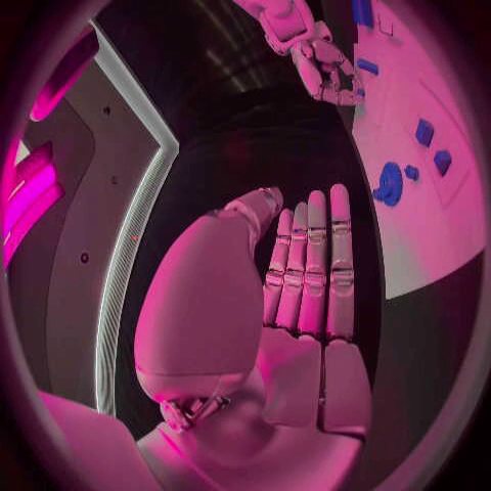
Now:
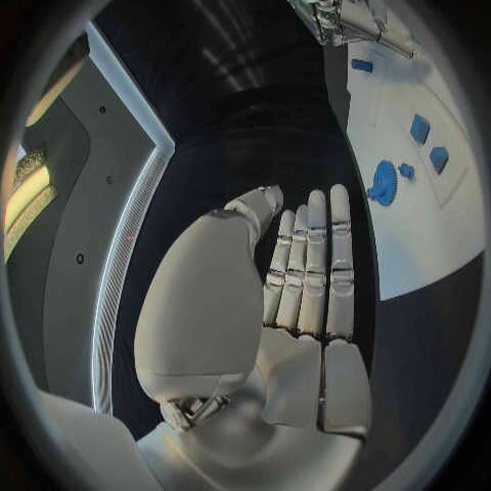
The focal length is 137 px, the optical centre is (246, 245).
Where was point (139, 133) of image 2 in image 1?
[143, 134]
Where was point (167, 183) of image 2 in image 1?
[171, 184]
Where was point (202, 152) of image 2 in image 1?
[206, 153]
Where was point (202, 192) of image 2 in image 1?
[206, 193]
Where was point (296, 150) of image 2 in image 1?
[300, 151]
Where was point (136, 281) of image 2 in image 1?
[140, 281]
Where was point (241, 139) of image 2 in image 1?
[245, 140]
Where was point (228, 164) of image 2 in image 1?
[232, 164]
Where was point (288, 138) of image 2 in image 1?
[293, 139]
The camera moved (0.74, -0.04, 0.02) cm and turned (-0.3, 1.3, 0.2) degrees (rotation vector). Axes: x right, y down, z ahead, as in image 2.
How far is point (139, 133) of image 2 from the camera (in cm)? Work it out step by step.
In image 1: (143, 134)
Lens distortion: too large to triangulate
Depth by eye ≈ 107.8 cm
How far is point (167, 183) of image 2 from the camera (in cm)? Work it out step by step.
In image 1: (171, 184)
Lens distortion: too large to triangulate
Depth by eye ≈ 125.7 cm
